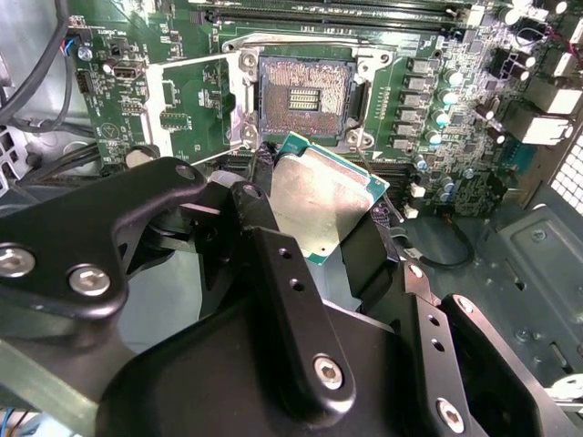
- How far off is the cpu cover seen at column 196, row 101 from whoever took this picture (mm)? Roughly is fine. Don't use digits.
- Two hundred thirty-five millimetres
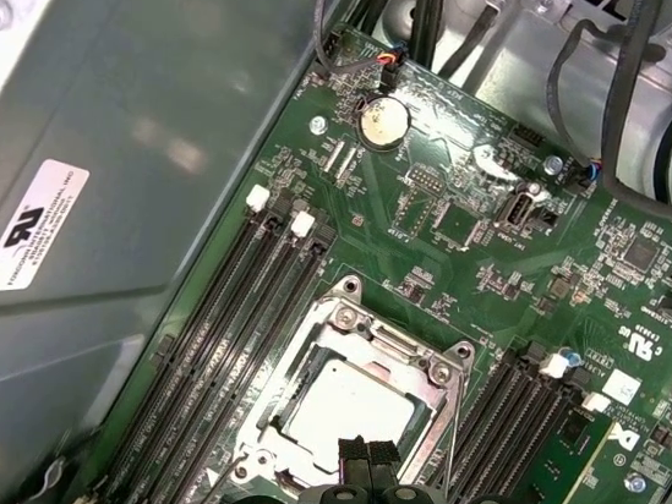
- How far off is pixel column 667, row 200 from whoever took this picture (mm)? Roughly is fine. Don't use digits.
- Two hundred five millimetres
